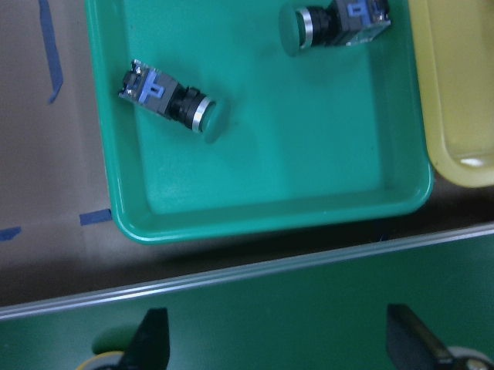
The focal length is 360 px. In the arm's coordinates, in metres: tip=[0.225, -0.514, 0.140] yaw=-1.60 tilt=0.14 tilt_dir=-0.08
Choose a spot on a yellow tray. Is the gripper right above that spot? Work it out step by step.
Yellow tray: at (453, 30)
Going straight down, the gripper lands at: (266, 274)
Error right in the image: about 0.163 m
Error up in the image: about 0.186 m
Image right, in the arm's axes = (cos(yaw), sin(yaw)) = (cos(-1.60), sin(-1.60)) = (-0.029, -1.000)
Image up, in the arm's axes = (-sin(yaw), cos(yaw)) = (1.000, -0.029)
Move = error right * image right + error up * image up = 0.163 * (-0.029, -1.000) + 0.186 * (1.000, -0.029) = (0.181, -0.168) m
Goal = tip + move = (0.225, -0.514) + (0.181, -0.168) = (0.406, -0.682) m
Length of the move = sqrt(0.181^2 + (-0.168)^2) = 0.247 m
Lined up (within 0.02 m)? 0.247 >= 0.02, so no
